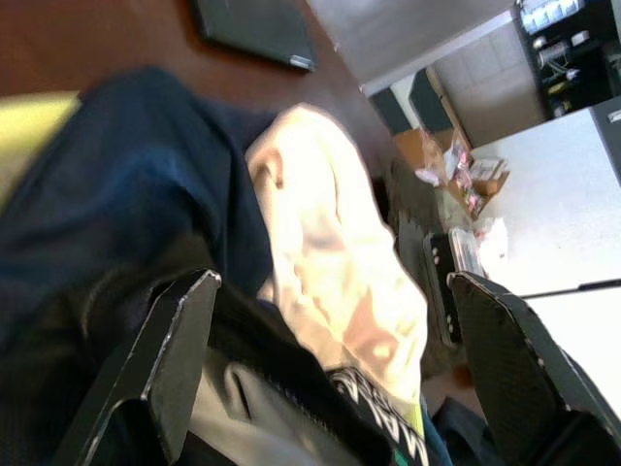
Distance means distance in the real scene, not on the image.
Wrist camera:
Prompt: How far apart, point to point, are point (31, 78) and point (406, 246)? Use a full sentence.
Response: The segment joining point (31, 78) and point (406, 246) has a length of 40.1 cm.

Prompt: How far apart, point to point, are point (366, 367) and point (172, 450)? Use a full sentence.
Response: The segment joining point (366, 367) and point (172, 450) has a length of 17.9 cm.

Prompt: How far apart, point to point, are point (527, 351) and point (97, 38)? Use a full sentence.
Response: The segment joining point (527, 351) and point (97, 38) has a length of 28.1 cm.

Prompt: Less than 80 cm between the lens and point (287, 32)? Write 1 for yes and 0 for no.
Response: 1

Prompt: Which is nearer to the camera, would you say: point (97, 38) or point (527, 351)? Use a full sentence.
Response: In this photo, of point (97, 38) and point (527, 351), the one closer to the camera is point (527, 351).

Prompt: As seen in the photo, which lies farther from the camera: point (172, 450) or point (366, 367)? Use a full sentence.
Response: Of the two, point (172, 450) and point (366, 367), the farther is point (366, 367).

